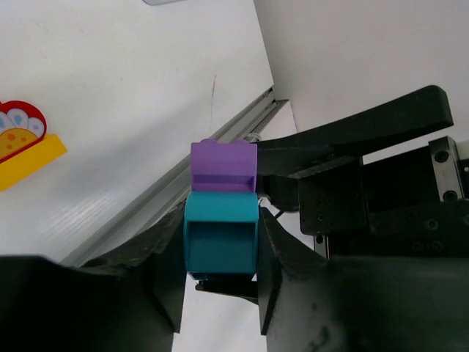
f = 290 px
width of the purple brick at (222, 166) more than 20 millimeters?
yes
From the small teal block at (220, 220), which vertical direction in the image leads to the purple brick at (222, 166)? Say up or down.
up
